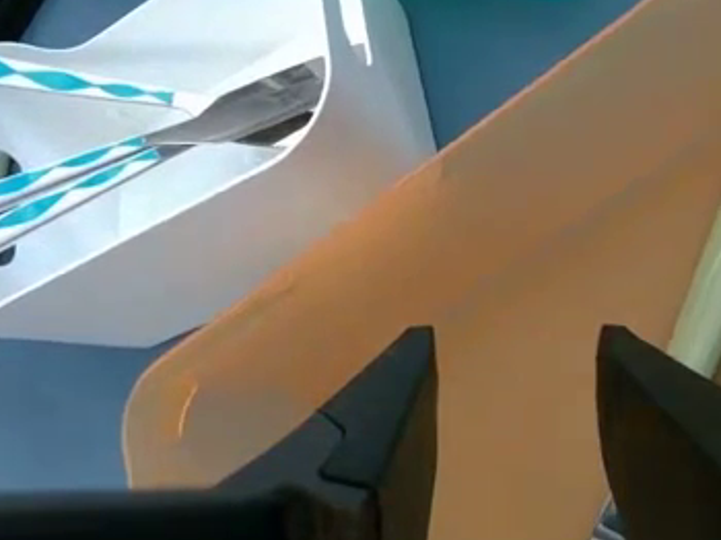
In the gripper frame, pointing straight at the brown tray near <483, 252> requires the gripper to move down.
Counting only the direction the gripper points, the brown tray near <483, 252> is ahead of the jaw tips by 0.109 m.
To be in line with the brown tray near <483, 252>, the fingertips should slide 0.002 m to the left.
